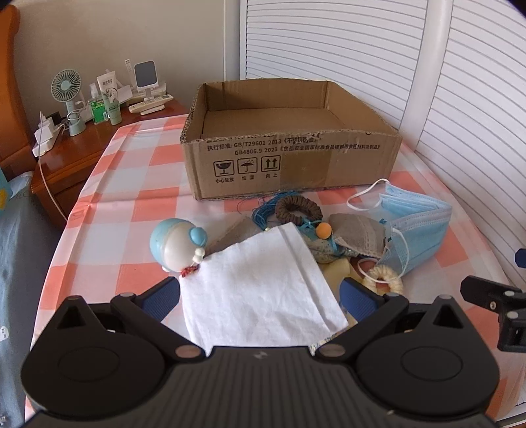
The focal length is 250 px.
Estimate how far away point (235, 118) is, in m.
0.41
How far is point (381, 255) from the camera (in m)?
0.18
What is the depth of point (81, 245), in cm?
22.4
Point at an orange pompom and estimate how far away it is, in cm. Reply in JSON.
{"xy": [324, 229], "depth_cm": 20.1}
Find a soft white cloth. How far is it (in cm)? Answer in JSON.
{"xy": [263, 291], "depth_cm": 17.2}
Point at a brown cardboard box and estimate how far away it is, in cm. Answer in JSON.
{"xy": [254, 136], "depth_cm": 22.5}
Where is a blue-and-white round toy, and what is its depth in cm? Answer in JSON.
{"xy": [178, 244], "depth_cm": 18.7}
